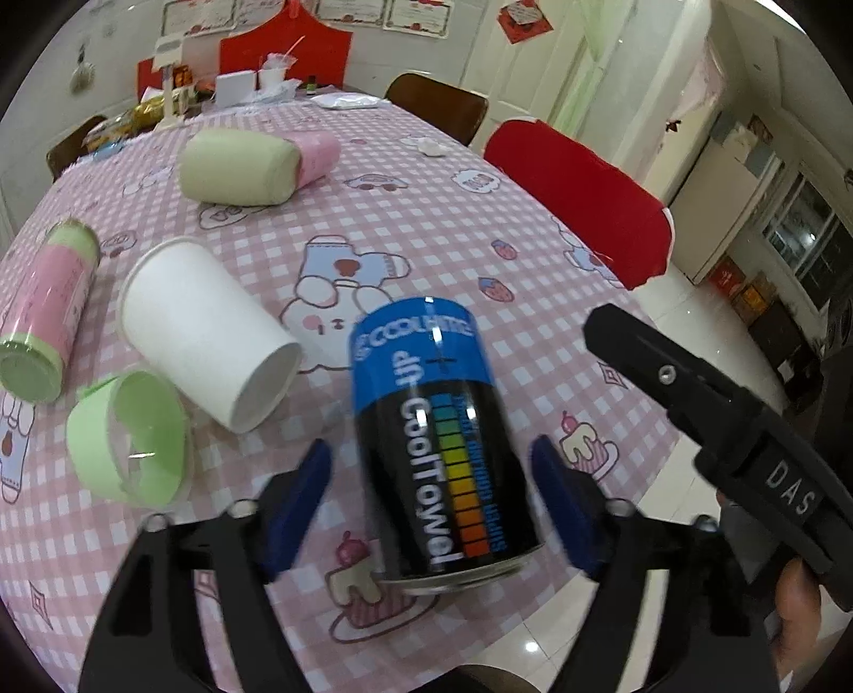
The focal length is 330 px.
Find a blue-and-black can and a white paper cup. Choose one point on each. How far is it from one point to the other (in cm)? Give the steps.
Blue-and-black can: pixel (437, 443), depth ≈ 10.6 cm
White paper cup: pixel (208, 331), depth ≈ 11.5 cm
Gap across the image ≈ 10.2 cm
Depth gap = 11.5 − 10.6 = 0.9 cm
Straight-line distance = √(gap across the image² + depth gap²) = √(10.2² + 0.9²) = 10.2 cm
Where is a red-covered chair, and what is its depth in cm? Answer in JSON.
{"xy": [581, 198], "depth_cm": 52.5}
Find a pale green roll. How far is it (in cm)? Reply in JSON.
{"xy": [238, 168], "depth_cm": 21.1}
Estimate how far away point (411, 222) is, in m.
0.293
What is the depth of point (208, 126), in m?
0.398
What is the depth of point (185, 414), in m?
0.139
